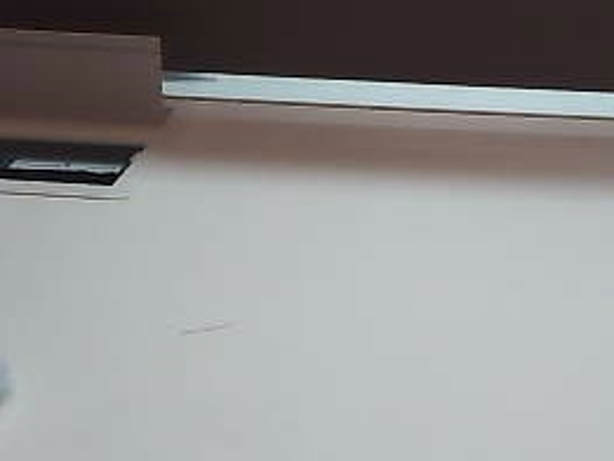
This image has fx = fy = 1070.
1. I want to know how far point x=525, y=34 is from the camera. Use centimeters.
63.9
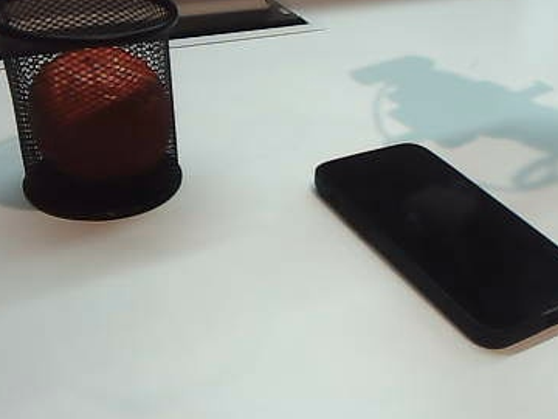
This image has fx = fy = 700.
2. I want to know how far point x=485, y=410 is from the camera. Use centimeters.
27.3
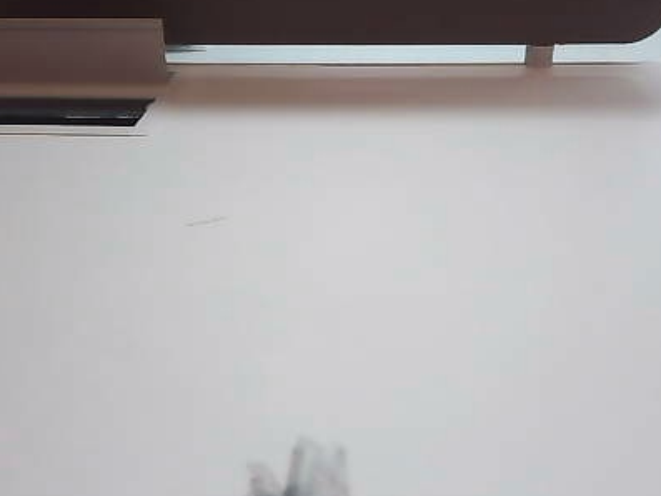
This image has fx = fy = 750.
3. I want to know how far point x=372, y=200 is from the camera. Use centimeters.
46.4
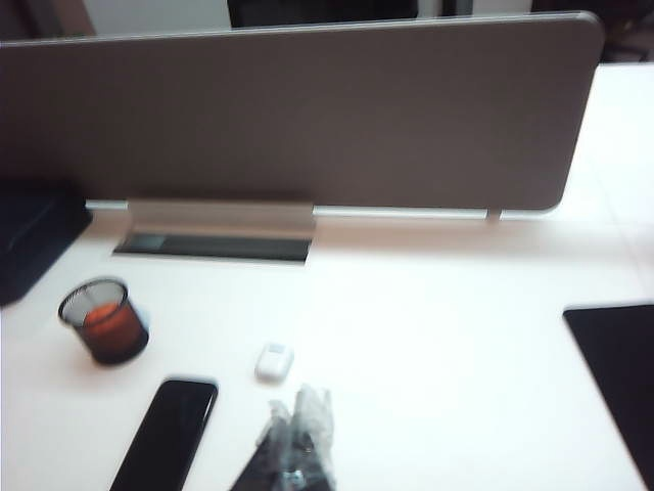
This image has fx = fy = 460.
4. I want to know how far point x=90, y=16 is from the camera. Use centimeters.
295.6
